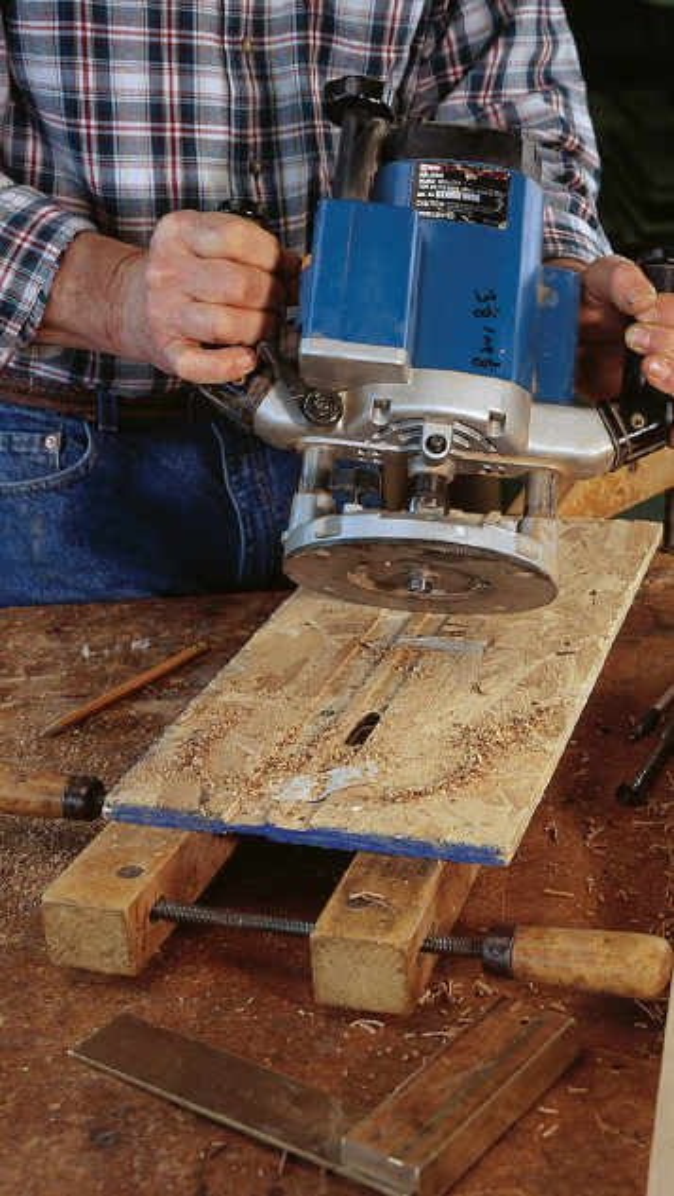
Q: How far away from the viewer does the pencil near x=123, y=690 sit?
A: 1.107m
Q: Not the length, the width: how wide is the pencil near x=123, y=690?
A: 0.007m
Q: Compute the depth of the metal rod near x=289, y=924 in camera coordinates.
A: 0.833m
Q: How far away does the wooden clamp near x=191, y=860 sit from the point where this was shot?
A: 0.883m
